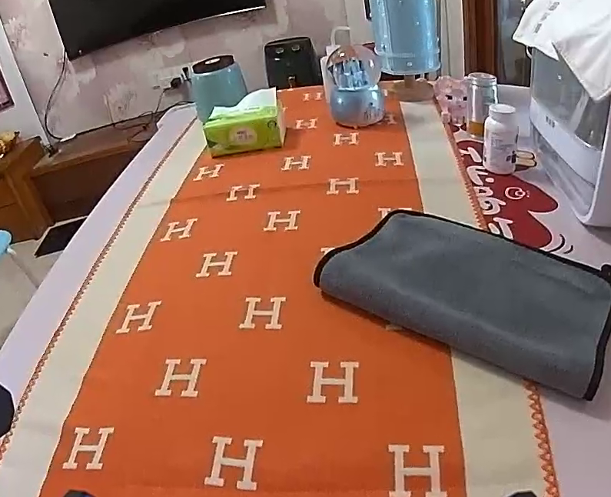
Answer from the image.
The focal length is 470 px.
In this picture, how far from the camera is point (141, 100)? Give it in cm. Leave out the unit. 244.3
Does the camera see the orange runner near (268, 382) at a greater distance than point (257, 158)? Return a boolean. False
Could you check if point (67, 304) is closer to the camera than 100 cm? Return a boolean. True
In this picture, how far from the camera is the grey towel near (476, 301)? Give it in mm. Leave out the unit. 439
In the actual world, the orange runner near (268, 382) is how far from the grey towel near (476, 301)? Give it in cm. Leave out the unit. 21.6
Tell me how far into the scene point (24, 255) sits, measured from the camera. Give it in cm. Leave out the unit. 226.3
